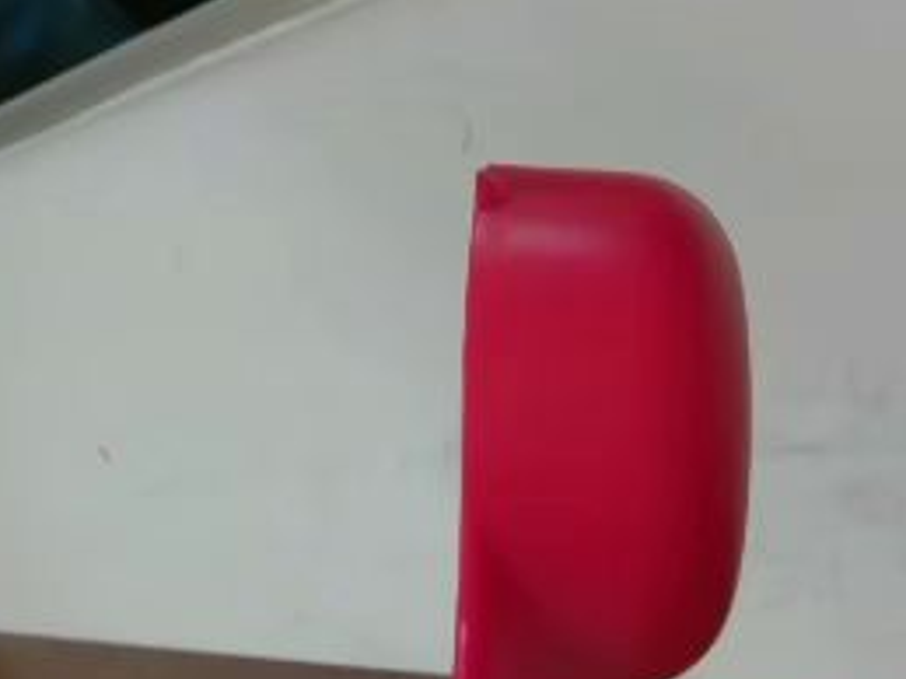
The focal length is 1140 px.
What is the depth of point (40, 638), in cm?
96.0
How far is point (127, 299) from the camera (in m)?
0.634
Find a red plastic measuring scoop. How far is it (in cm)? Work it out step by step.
Position in the image: (606, 344)
Edges: (464, 483), (747, 492)
Size in pixels = sqrt((747 - 464)^2 + (492 - 483)^2) = 283 px
Real size: about 2.5 cm
Distance = focal length * real size / size in pixels = 1140 * 2.5 / 283 = 10.1 cm
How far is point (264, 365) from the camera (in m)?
0.599
